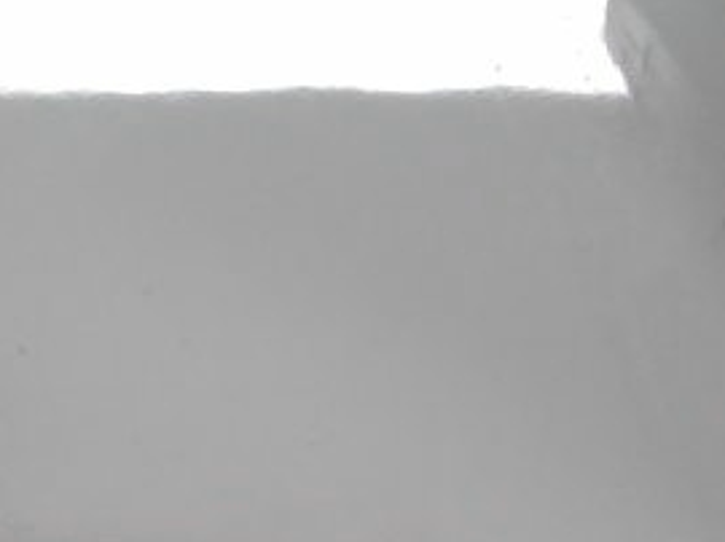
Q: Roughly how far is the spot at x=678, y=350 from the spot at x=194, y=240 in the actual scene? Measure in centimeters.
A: 9.7
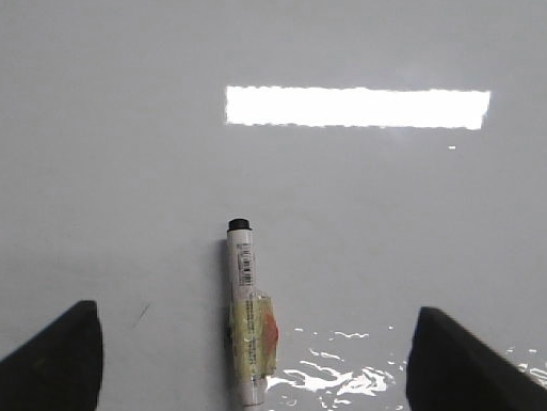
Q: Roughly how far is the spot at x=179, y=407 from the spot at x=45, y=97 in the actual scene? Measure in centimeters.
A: 21.6
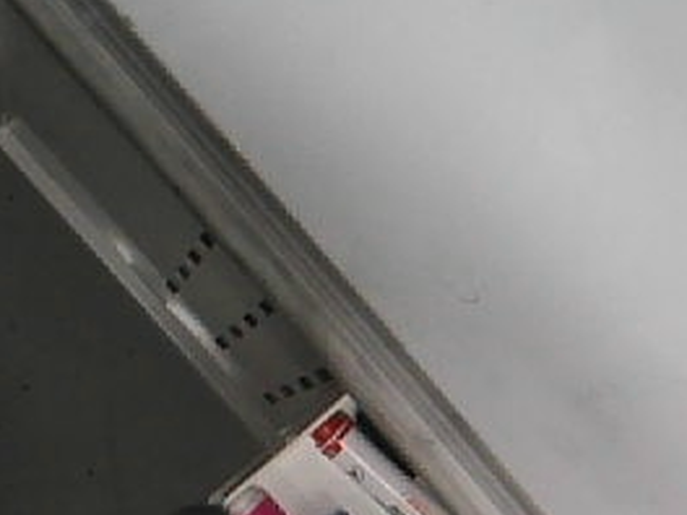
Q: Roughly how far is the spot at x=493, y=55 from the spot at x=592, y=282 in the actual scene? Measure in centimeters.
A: 5.8
